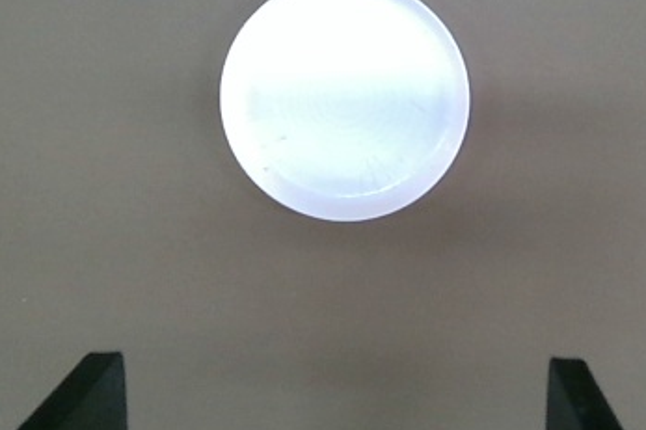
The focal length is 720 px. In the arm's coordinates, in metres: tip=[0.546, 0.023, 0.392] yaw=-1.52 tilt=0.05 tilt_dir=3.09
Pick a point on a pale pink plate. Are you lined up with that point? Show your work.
Pale pink plate: at (347, 97)
Going straight down, the gripper lands at: (373, 105)
Offset right in the picture ≈ -0.020 m
Offset up in the picture ≈ 0.006 m
Picture right, in the arm's axes = (cos(yaw), sin(yaw)) = (cos(-1.52), sin(-1.52)) = (0.051, -0.999)
Picture up, in the arm's axes = (-sin(yaw), cos(yaw)) = (0.999, 0.051)
Move = offset right × picture right + offset up × picture up = -0.020 × (0.051, -0.999) + 0.006 × (0.999, 0.051) = (0.005, 0.020) m
Target = tip + move = (0.546, 0.023) + (0.005, 0.020) = (0.551, 0.043) m
Distance to move = √(0.005² + 0.020²) = 0.021 m
Lined up (within 0.02 m)? 0.021 ≥ 0.02, so no
